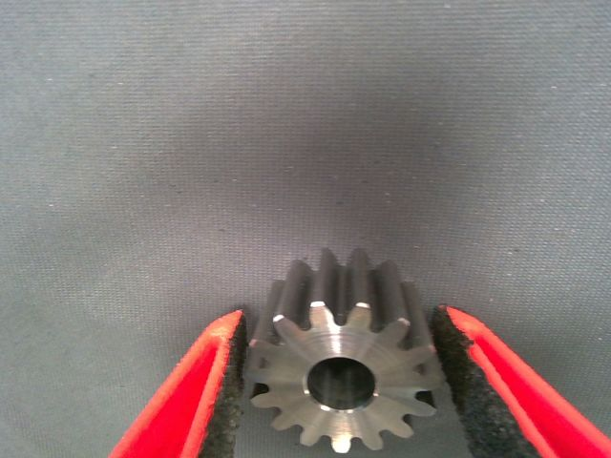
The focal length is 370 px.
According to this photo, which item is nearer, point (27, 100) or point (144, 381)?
point (27, 100)

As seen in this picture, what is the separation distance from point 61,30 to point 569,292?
132mm

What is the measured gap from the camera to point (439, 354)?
94 millimetres

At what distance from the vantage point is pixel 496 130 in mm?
78

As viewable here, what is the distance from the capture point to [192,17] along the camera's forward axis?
0.243 feet

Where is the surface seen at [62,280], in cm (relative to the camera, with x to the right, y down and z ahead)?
(-7.0, 1.3, 10.4)

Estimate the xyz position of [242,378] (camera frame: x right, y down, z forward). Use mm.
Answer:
(-16, 35, 89)

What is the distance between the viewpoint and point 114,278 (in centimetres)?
10.2

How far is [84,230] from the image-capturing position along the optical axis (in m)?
0.096

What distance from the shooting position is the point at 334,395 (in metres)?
0.084

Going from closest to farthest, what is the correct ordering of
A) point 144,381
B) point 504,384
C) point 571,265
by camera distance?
1. point 504,384
2. point 571,265
3. point 144,381

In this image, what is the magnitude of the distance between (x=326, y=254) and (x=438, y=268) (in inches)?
1.11

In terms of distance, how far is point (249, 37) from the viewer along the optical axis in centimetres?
7.5

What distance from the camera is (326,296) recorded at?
0.076m

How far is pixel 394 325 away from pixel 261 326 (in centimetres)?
2.9

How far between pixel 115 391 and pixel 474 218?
0.402 ft

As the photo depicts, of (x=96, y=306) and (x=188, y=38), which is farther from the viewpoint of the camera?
(x=96, y=306)

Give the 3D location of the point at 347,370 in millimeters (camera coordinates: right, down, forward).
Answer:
(9, 32, 88)

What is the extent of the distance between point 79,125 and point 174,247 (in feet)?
0.118

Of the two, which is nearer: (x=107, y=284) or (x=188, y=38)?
(x=188, y=38)

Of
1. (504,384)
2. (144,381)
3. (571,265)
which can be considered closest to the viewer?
(504,384)

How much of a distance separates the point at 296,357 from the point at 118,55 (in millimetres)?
75

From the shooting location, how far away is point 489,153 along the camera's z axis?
80mm
